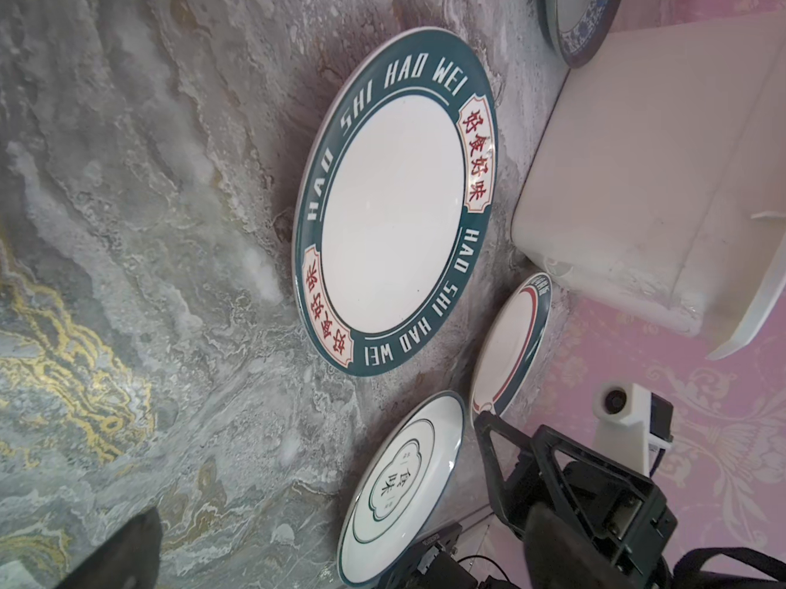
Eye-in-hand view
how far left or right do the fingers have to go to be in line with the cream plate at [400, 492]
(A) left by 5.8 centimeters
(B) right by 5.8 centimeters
B
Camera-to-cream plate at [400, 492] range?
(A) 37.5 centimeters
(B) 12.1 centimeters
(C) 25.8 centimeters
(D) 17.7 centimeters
A
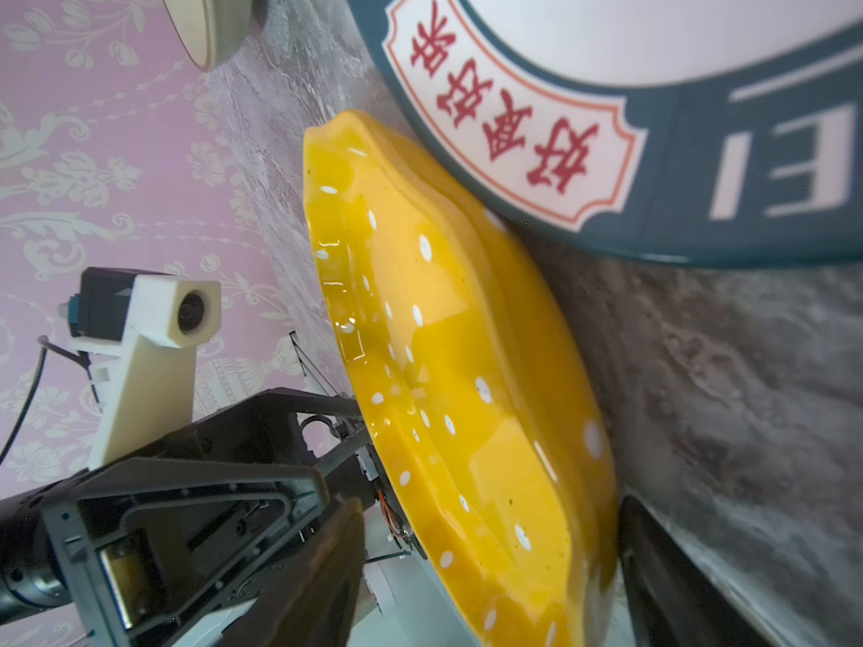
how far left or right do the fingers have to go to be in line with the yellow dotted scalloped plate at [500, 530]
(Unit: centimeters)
Right by 0.6 centimeters
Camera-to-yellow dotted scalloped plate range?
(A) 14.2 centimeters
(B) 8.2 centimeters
A
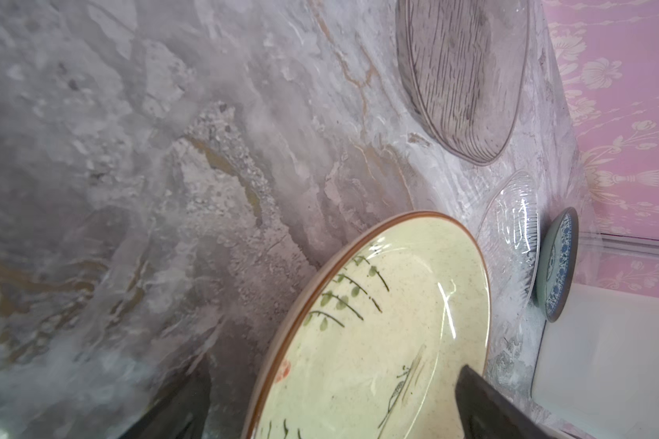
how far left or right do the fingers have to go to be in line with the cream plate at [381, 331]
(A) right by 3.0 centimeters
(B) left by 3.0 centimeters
A
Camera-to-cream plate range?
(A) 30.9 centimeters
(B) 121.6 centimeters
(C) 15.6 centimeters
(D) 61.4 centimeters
C
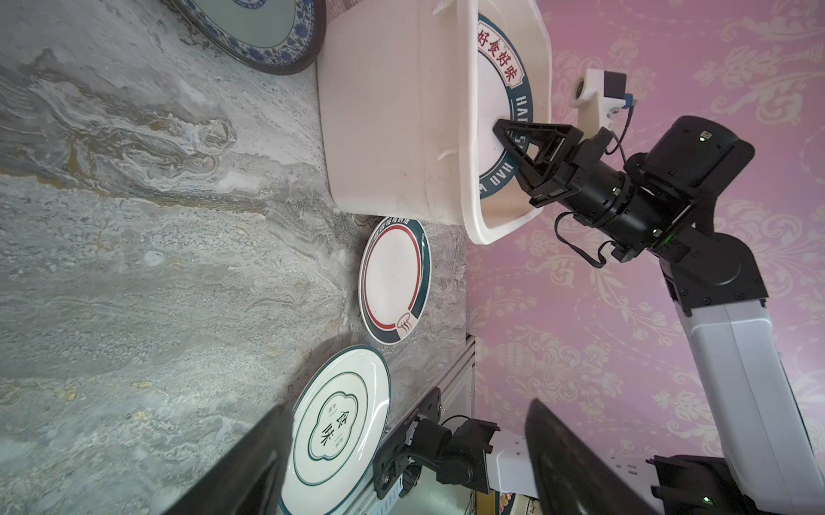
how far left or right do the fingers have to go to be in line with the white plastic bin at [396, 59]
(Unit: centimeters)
Left by 0.6 centimeters
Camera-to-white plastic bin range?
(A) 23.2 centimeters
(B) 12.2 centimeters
A
